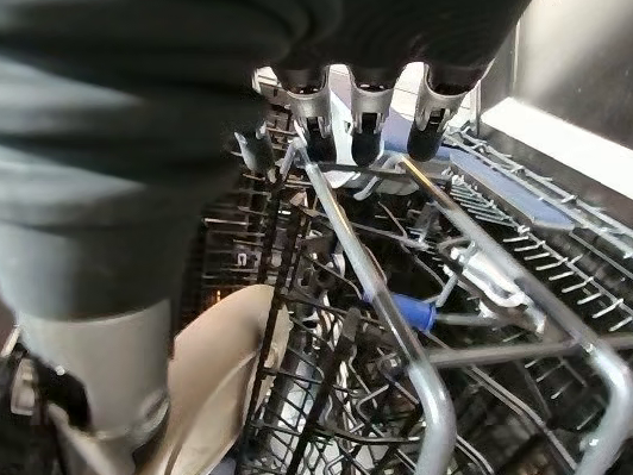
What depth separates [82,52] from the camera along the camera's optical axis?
46mm

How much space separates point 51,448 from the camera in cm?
17.5

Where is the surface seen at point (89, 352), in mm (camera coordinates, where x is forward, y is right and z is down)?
(76, -47, 24)

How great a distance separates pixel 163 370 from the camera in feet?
0.29

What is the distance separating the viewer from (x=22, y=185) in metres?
0.05

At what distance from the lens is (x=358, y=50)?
80 millimetres

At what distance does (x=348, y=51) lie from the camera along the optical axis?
81 millimetres

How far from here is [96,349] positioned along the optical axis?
76 millimetres

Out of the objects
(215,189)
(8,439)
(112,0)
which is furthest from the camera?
(8,439)

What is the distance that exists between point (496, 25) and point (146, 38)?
0.07 m

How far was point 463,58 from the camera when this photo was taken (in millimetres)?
88

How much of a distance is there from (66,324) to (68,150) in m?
0.04

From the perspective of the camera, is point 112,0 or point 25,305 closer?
point 112,0

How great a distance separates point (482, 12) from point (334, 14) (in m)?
0.03

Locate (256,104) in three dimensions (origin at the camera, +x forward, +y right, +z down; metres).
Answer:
(0.065, -0.010, -0.022)

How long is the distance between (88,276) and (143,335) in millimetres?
19

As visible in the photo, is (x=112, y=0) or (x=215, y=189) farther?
(x=215, y=189)
